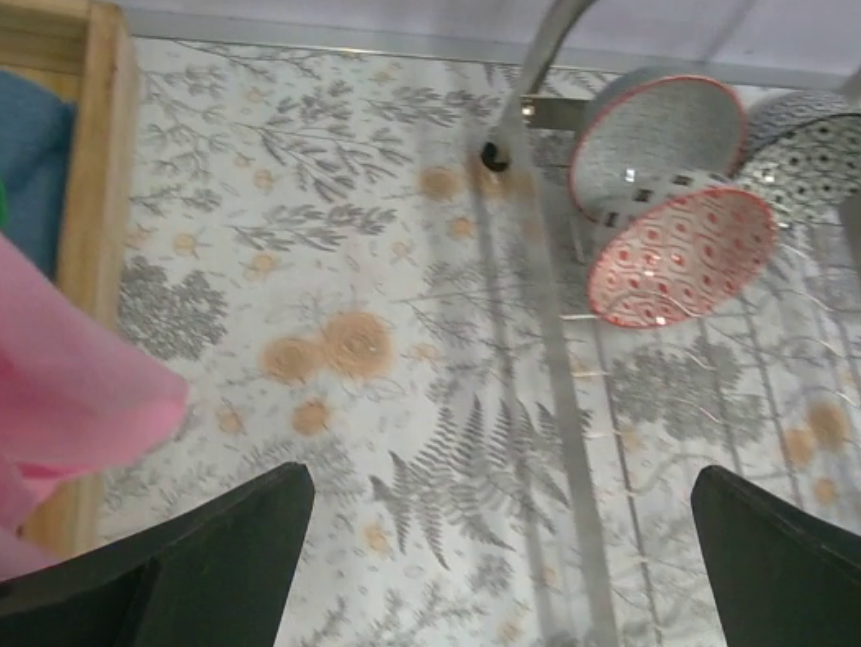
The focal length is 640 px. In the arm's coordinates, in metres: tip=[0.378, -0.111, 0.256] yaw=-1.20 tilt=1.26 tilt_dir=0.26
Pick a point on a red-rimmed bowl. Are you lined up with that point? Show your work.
Red-rimmed bowl: at (686, 241)
Spot straight below the gripper: (362, 565)
Gap right in the image ≈ 0.185 m
Gap up in the image ≈ 0.209 m
Image right, in the arm's axes = (cos(yaw), sin(yaw)) = (cos(-1.20), sin(-1.20)) = (0.362, -0.932)
Image up, in the arm's axes = (-sin(yaw), cos(yaw)) = (0.932, 0.362)
Move = gap right * image right + gap up * image up = 0.185 * (0.362, -0.932) + 0.209 * (0.932, 0.362) = (0.262, -0.097) m
Goal = tip + move = (0.378, -0.111) + (0.262, -0.097) = (0.640, -0.208) m
Distance to move = sqrt(0.262^2 + (-0.097)^2) = 0.279 m
Lined up (within 0.02 m)? 0.279 >= 0.02, so no
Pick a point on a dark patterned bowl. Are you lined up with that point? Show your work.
Dark patterned bowl: at (814, 148)
Spot straight below the gripper: (362, 565)
Gap right in the image ≈ 0.260 m
Gap up in the image ≈ 0.268 m
Image right, in the arm's axes = (cos(yaw), sin(yaw)) = (cos(-1.20), sin(-1.20)) = (0.362, -0.932)
Image up, in the arm's axes = (-sin(yaw), cos(yaw)) = (0.932, 0.362)
Move = gap right * image right + gap up * image up = 0.260 * (0.362, -0.932) + 0.268 * (0.932, 0.362) = (0.344, -0.145) m
Goal = tip + move = (0.378, -0.111) + (0.344, -0.145) = (0.722, -0.256) m
Distance to move = sqrt(0.344^2 + (-0.145)^2) = 0.373 m
Lined up (within 0.02 m)? 0.373 >= 0.02, so no
